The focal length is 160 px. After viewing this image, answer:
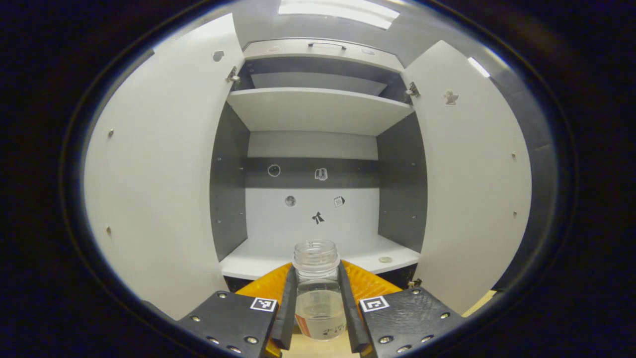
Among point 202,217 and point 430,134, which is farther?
point 430,134

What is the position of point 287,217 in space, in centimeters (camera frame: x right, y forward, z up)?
(-10.6, 55.9, -14.7)

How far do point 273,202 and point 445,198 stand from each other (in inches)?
20.91

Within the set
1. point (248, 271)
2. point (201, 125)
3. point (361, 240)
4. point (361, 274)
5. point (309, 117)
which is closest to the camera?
point (361, 274)

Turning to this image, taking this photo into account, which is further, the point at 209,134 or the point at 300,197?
the point at 300,197

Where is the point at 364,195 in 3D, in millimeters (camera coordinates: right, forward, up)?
(185, 599, -62)

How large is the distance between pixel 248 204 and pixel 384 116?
1.909 feet

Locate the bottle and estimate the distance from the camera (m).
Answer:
(318,293), 0.088 m

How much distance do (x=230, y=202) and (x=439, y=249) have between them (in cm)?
55.8

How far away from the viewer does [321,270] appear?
0.098 m

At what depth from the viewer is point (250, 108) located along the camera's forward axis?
1.258ft

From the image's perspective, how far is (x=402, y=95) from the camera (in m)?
0.382

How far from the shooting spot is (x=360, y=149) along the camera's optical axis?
610 mm

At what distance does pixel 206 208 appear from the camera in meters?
0.247

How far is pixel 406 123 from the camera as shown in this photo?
1.342ft

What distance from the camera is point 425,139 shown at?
12.93 inches

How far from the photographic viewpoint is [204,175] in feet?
0.790

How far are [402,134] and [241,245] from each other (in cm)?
65.8
